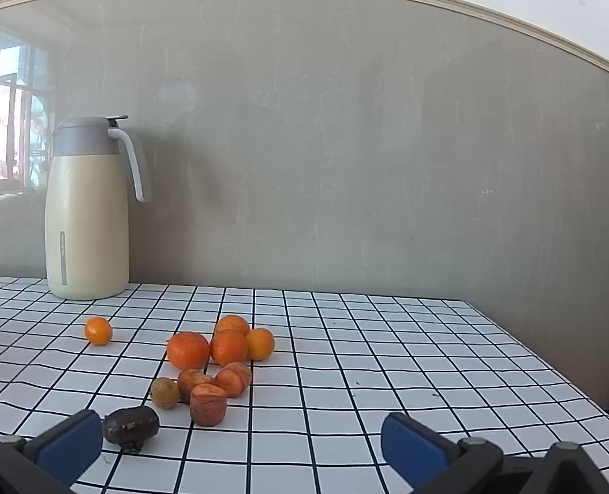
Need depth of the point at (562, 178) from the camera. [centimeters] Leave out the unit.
77.0

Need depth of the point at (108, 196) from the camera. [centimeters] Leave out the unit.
57.5

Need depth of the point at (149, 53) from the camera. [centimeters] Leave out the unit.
65.9

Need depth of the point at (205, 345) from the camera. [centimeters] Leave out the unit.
41.0

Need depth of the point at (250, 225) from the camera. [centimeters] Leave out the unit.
72.3

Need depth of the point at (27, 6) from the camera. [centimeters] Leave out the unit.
61.0

